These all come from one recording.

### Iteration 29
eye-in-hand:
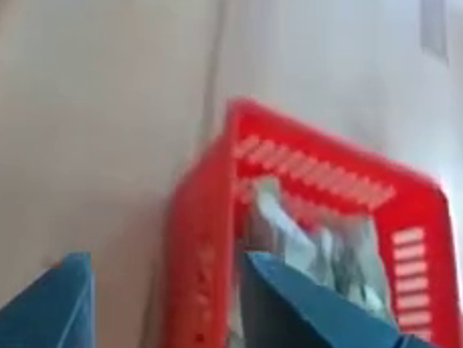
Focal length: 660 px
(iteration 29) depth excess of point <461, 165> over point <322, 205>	0.115 m
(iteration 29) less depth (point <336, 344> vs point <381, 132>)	point <336, 344>

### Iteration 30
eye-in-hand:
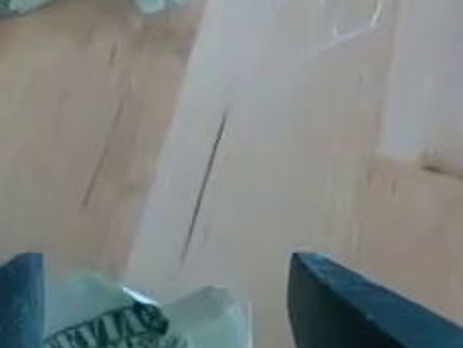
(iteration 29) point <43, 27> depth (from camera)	0.264 m
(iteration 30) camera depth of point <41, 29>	0.155 m

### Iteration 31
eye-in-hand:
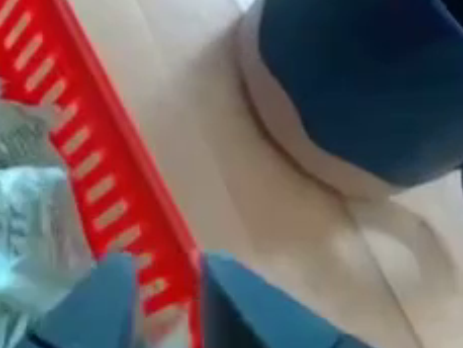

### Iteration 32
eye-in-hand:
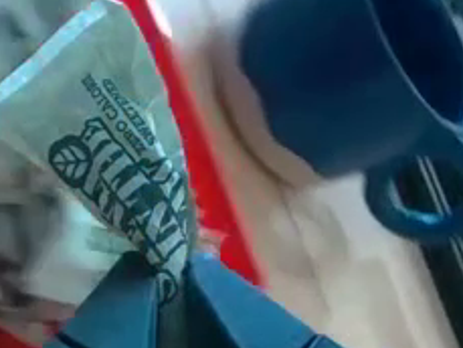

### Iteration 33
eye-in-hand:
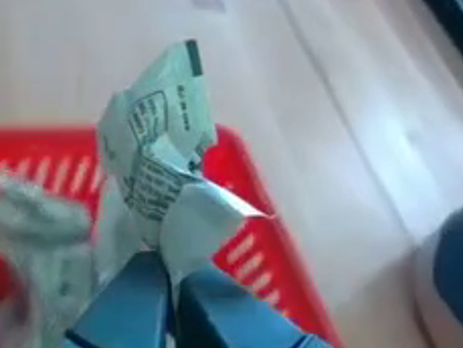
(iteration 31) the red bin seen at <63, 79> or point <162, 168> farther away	point <162, 168>
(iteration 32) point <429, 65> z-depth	0.363 m
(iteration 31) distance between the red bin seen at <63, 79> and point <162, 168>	0.072 m
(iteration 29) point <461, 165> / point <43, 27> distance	0.256 m
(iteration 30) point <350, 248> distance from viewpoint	0.143 m
